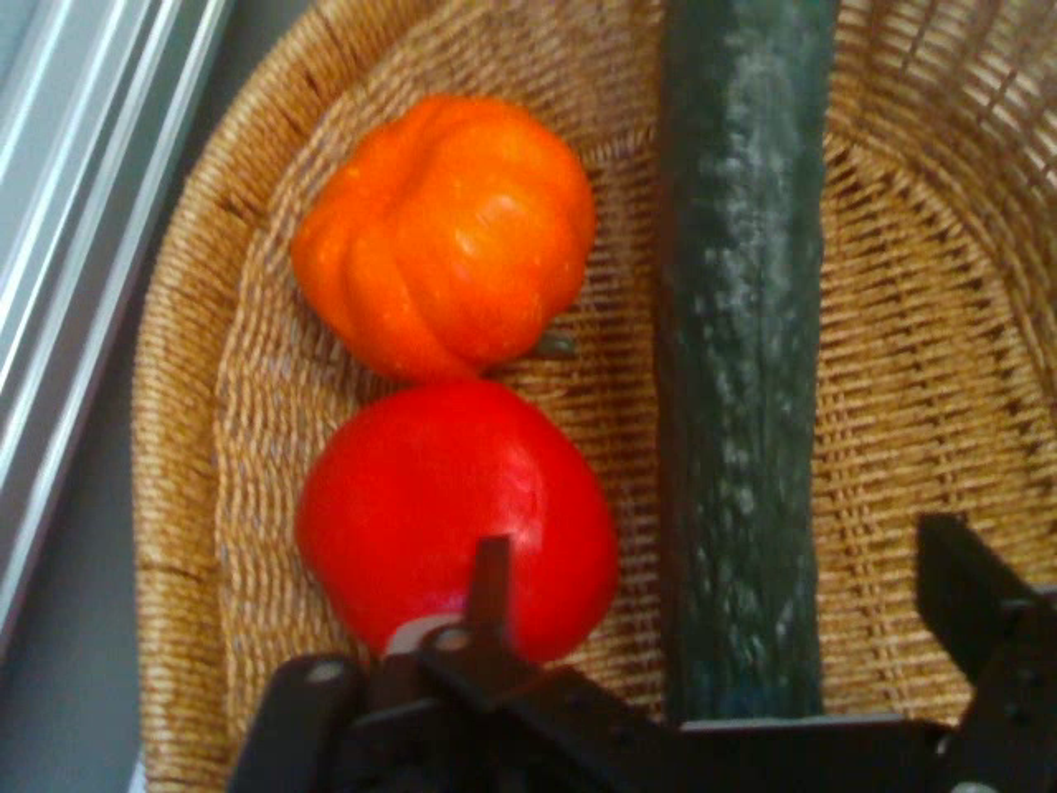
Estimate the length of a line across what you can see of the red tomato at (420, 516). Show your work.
True size ≈ 7.3 cm
Endpoints: (298, 509), (613, 528)
Size in pixels = √((613 − 298)² + (528 − 509)²) = 316 px
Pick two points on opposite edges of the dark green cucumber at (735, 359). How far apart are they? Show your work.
True size ≈ 3.0 cm
Endpoints: (662, 358), (817, 361)
Size in pixels = √((817 − 662)² + (361 − 358)²) = 155 px
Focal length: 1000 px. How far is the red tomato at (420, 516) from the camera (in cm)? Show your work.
Depth = focal length × true size / size in pixels = 1000 × 7.3 / 316 = 23.1 cm
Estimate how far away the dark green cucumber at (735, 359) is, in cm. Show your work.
Depth = focal length × true size / size in pixels = 1000 × 3.0 / 155 = 19.4 cm
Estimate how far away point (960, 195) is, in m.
0.27
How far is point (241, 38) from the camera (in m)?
0.39
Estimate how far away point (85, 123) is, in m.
0.37
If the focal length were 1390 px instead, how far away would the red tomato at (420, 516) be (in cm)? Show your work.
Depth = focal length × true size / size in pixels = 1390 × 7.3 / 316 = 32.1 cm
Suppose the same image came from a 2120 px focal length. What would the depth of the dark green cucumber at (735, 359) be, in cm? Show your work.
Depth = focal length × true size / size in pixels = 2120 × 3.0 / 155 = 41.0 cm
